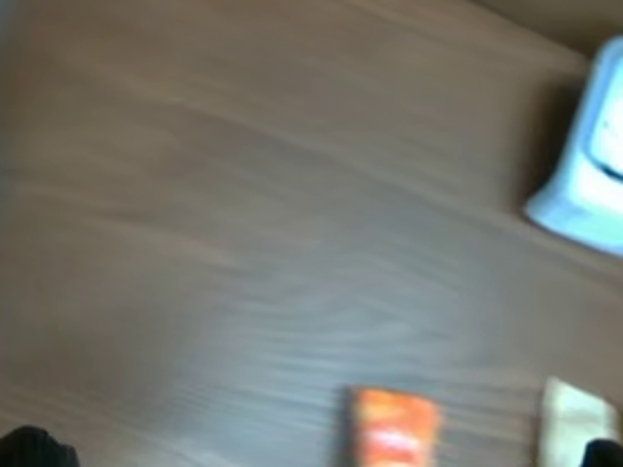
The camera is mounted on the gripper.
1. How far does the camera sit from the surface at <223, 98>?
503 mm
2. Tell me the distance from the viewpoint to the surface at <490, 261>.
523 mm
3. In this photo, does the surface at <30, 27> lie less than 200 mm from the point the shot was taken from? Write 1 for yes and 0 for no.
0
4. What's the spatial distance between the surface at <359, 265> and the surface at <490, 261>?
99 mm
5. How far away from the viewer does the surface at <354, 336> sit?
490 mm
